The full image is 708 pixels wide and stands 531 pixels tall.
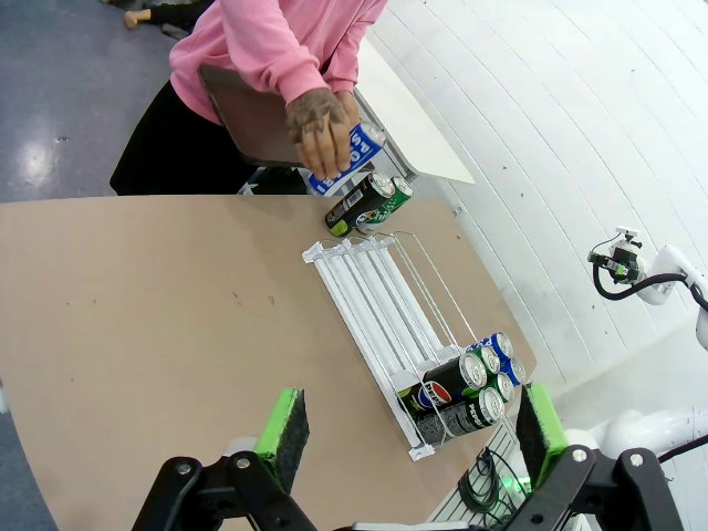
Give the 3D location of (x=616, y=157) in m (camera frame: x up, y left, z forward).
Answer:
(0.536, -1.250, 1.564)

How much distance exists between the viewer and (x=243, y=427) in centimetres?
42.8

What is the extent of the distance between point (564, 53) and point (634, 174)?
0.69m

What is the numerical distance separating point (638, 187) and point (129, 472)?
6.735 feet

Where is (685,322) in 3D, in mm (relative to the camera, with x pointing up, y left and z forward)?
(-247, -1581, 1429)

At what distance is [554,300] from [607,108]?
100.5 centimetres

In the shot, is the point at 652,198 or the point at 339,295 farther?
the point at 652,198

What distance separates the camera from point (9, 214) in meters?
0.34

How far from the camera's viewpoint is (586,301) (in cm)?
176.7

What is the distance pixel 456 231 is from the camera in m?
1.14

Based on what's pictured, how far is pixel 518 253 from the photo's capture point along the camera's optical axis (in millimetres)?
1969

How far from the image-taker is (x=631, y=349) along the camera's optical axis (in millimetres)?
1628

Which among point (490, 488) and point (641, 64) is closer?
point (490, 488)

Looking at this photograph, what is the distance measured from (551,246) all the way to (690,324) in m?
0.84

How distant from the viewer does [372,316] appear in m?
0.68

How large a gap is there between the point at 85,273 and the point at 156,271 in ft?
0.30

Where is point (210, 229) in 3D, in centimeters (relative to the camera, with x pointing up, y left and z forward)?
(5.8, 20.2, 54.4)

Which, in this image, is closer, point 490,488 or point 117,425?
point 117,425

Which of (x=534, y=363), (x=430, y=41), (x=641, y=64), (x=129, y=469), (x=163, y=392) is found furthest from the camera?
(x=430, y=41)

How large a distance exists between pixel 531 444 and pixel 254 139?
2.318ft

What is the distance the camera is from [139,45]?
1.90m

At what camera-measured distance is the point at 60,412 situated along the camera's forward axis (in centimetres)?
29.5

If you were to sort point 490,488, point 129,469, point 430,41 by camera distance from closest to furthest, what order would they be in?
point 129,469
point 490,488
point 430,41
